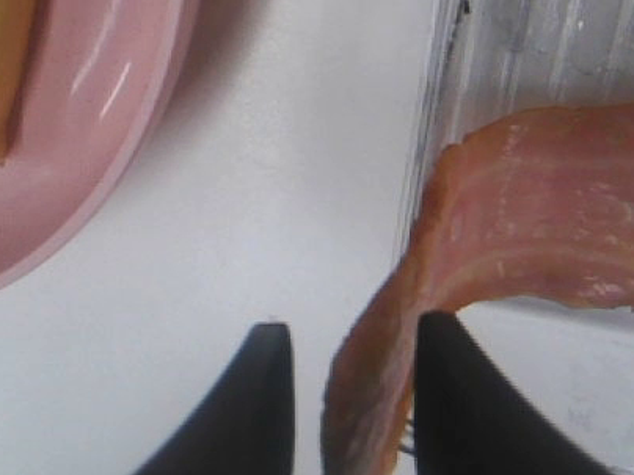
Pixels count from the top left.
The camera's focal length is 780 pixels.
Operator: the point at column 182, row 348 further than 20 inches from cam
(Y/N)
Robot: N.
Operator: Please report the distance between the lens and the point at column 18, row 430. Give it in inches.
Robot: 9.6
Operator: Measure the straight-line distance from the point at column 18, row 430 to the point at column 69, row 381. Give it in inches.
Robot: 1.0
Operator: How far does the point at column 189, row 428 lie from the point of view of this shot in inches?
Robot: 3.5
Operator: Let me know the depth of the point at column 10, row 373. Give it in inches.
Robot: 9.2
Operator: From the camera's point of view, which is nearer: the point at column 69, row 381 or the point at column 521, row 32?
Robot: point at column 521, row 32
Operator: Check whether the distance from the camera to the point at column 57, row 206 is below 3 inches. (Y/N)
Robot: N.
